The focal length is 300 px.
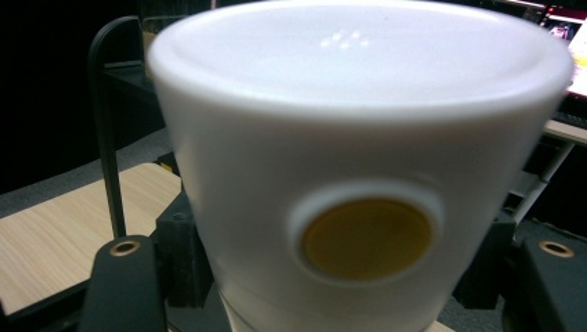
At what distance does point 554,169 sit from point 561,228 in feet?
1.572

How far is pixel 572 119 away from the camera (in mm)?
1313

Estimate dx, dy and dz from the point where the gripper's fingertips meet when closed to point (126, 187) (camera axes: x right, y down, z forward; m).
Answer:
(-0.320, 0.034, 0.449)

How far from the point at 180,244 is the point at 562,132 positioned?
5.286 ft

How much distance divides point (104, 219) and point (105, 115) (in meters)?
0.253

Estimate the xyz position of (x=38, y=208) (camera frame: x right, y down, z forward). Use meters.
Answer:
(-0.385, 0.064, 0.451)

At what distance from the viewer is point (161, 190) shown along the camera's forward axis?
0.571m

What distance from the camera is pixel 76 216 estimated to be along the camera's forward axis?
0.452 m

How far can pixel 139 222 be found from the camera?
48.2 cm

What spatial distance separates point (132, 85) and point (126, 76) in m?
0.016

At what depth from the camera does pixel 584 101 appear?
1305mm

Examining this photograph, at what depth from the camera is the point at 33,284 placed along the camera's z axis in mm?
351

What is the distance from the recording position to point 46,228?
0.422 metres

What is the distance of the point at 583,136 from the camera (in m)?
1.185

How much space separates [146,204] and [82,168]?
1434mm

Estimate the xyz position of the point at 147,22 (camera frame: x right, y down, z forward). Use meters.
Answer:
(-0.116, -0.115, 0.239)

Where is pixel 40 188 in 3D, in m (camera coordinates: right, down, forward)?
(-1.216, 0.111, 1.440)

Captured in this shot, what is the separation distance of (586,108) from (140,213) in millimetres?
1771

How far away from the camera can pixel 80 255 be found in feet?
1.300
